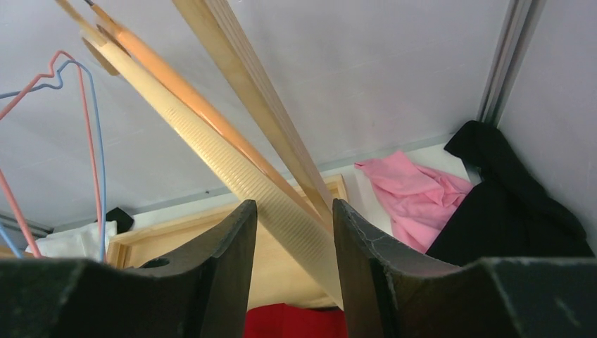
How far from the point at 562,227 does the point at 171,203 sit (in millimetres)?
788

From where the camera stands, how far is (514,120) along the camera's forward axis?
0.53m

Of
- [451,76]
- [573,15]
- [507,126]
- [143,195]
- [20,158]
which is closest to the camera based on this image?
[573,15]

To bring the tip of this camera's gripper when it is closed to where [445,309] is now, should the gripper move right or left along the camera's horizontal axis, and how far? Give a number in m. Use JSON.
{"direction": "right", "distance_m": 0.022}

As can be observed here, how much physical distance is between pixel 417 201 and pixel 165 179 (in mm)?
563

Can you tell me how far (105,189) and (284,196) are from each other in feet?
2.46

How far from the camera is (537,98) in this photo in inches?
17.55

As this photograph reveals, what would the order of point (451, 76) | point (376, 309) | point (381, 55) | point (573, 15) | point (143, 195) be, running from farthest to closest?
point (143, 195), point (451, 76), point (381, 55), point (573, 15), point (376, 309)

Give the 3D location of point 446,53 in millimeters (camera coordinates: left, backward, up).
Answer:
(-236, -477, 183)

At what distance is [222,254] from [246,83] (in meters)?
0.17

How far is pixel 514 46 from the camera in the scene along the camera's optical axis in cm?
44.9

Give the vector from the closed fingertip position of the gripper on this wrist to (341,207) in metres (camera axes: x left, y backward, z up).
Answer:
(-0.020, 0.022, 0.001)

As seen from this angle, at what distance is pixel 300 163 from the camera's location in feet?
1.04

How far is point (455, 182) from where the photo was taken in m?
0.56

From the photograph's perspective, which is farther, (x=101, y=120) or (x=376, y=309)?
(x=101, y=120)

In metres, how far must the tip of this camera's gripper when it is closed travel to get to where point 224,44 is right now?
0.12

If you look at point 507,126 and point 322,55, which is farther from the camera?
point 507,126

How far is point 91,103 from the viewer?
51.5 cm

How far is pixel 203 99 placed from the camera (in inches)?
6.92

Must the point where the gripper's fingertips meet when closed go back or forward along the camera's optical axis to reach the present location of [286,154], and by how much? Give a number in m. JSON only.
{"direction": "forward", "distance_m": 0.150}

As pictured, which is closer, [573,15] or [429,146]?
[573,15]

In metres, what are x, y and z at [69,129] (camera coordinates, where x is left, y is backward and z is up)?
(0.424, -0.562, 0.076)

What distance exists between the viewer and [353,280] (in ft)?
0.30

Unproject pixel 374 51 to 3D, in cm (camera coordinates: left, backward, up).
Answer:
(-11.9, -46.4, 18.1)

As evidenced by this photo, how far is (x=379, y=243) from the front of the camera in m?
0.09

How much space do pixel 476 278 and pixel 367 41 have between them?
0.47 meters

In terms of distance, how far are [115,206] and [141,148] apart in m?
0.30
